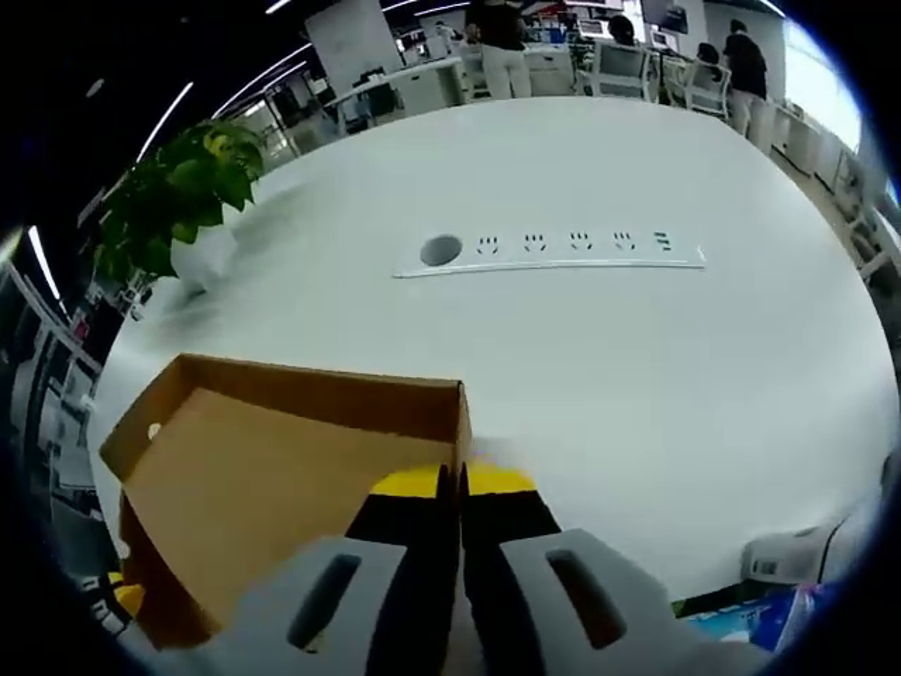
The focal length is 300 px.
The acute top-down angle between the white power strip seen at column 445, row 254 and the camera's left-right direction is 9°.
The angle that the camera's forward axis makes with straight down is 35°.
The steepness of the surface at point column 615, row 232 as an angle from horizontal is 0°.
